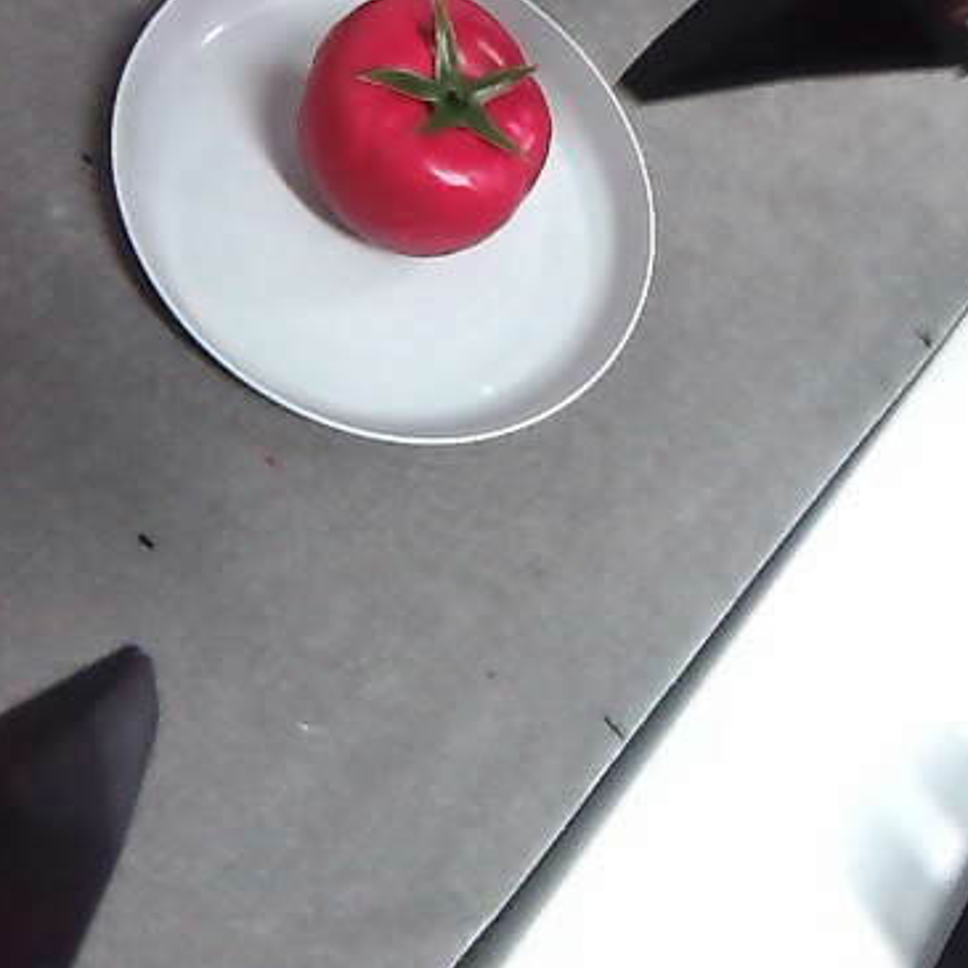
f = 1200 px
1. At the same range, which of the plate at 457,348 or the tomato at 428,128 would return fewer points to a depth camera?
the tomato
2. If a robot planned a grasp for the plate at 457,348 assuming it was the size of the tomato at 428,128, would it overestimate or underestimate the object's width?
underestimate
